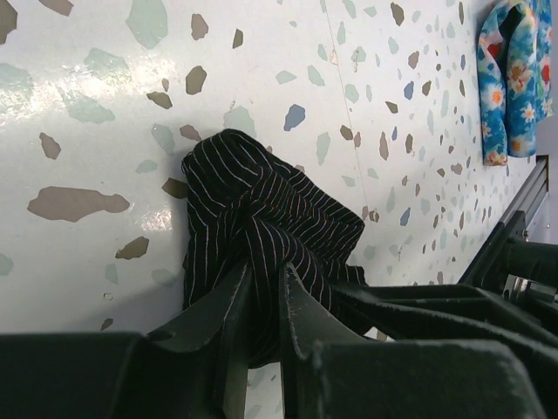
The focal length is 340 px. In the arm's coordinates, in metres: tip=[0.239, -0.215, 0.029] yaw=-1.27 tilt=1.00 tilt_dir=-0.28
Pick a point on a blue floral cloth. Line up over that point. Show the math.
Blue floral cloth: at (516, 34)
Going straight down, the gripper lands at: (233, 259)
Gap right in the image ~ 0.322 m
Gap up in the image ~ 0.194 m
Image right, in the arm's axes = (cos(yaw), sin(yaw)) = (cos(-1.27), sin(-1.27)) = (0.296, -0.955)
Image up, in the arm's axes = (-sin(yaw), cos(yaw)) = (0.955, 0.296)
Move = gap right * image right + gap up * image up = 0.322 * (0.296, -0.955) + 0.194 * (0.955, 0.296) = (0.281, -0.250) m
Target = tip + move = (0.239, -0.215) + (0.281, -0.250) = (0.520, -0.465) m
Distance to move = sqrt(0.281**2 + (-0.250)**2) = 0.376 m
Lined up to begin with (within 0.02 m)? 0.376 >= 0.02, so no
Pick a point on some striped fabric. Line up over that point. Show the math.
Striped fabric: at (256, 209)
Going straight down, the gripper lands at: (233, 259)
Gap right in the image ~ 0.001 m
Gap up in the image ~ 0.026 m
Image right, in the arm's axes = (cos(yaw), sin(yaw)) = (cos(-1.27), sin(-1.27)) = (0.296, -0.955)
Image up, in the arm's axes = (-sin(yaw), cos(yaw)) = (0.955, 0.296)
Move = gap right * image right + gap up * image up = 0.001 * (0.296, -0.955) + 0.026 * (0.955, 0.296) = (0.025, 0.007) m
Target = tip + move = (0.239, -0.215) + (0.025, 0.007) = (0.264, -0.208) m
Distance to move = sqrt(0.025**2 + 0.007**2) = 0.026 m
Lined up to begin with (within 0.02 m)? 0.026 >= 0.02, so no
